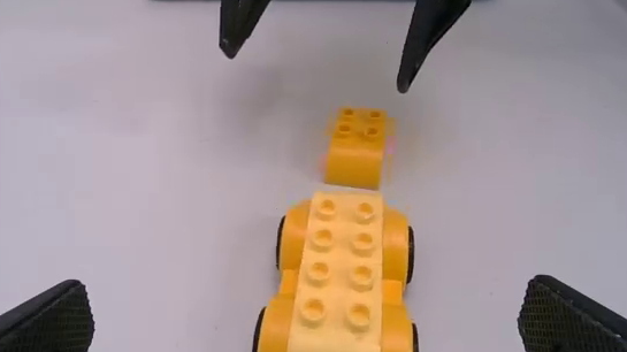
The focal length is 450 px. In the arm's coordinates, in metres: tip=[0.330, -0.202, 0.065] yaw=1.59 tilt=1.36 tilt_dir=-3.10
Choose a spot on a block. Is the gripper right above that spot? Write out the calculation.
Block: pixel (354, 148)
Spot straight below the gripper: below the image
Gap right in the image ≈ 0.020 m
Gap up in the image ≈ 0.144 m
Image right, in the arm's axes = (cos(yaw), sin(yaw)) = (cos(1.59), sin(1.59)) = (-0.019, 1.000)
Image up, in the arm's axes = (-sin(yaw), cos(yaw)) = (-1.000, -0.019)
Move = gap right × image right + gap up × image up = 0.020 × (-0.019, 1.000) + 0.144 × (-1.000, -0.019) = (-0.144, 0.017) m
Target = tip + move = (0.330, -0.202) + (-0.144, 0.017) = (0.186, -0.185) m
Length of the move = √((-0.144)² + 0.017²) = 0.145 m
Lined up (within 0.02 m)? 0.145 ≥ 0.02, so no
